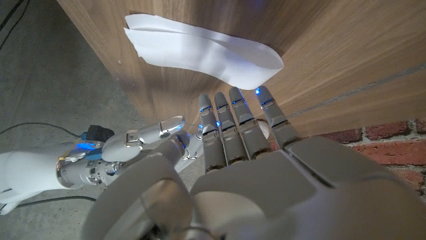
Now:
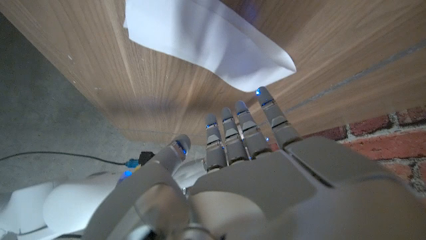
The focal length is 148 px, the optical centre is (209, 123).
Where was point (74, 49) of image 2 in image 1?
[124, 55]
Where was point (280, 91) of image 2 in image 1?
[295, 93]
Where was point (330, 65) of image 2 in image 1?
[343, 75]
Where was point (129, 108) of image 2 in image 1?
[156, 101]
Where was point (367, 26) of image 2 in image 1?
[378, 46]
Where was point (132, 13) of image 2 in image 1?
[175, 33]
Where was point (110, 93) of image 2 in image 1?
[143, 88]
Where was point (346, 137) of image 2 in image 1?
[361, 139]
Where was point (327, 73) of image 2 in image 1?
[340, 82]
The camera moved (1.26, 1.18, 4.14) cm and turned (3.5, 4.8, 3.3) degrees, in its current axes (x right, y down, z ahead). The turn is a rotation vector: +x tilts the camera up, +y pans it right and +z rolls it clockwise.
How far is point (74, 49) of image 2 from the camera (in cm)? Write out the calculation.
In image 1: (124, 55)
Lens distortion: small, but non-square pixels can throw off triangulation
Depth ≈ 19.8 cm
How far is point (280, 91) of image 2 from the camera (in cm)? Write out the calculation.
In image 1: (295, 93)
Lens distortion: small
Without the rotation = (295, 93) rotated by (-3.5, -4.8, -3.3) degrees = (277, 99)
Disparity in y = 99 − 91 = 8 px, too small to triangulate
Depth ≈ 29.4 cm
